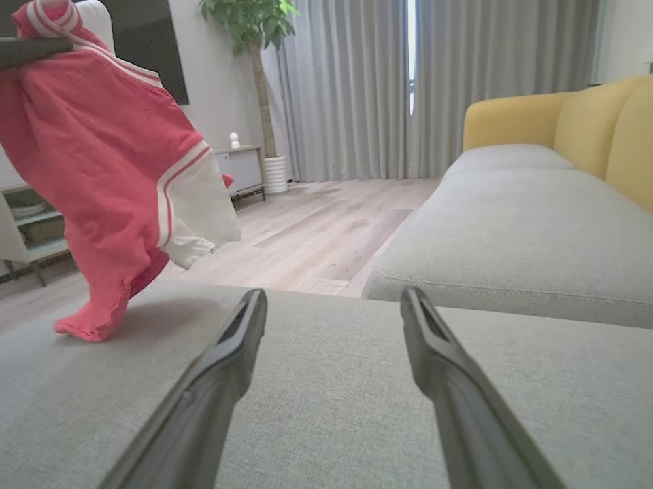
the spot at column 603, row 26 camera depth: 2.53 meters
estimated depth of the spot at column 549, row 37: 2.86 meters
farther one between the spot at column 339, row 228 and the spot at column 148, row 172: the spot at column 339, row 228
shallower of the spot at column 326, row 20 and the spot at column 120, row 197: the spot at column 120, row 197
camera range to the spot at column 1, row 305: 1.49 meters
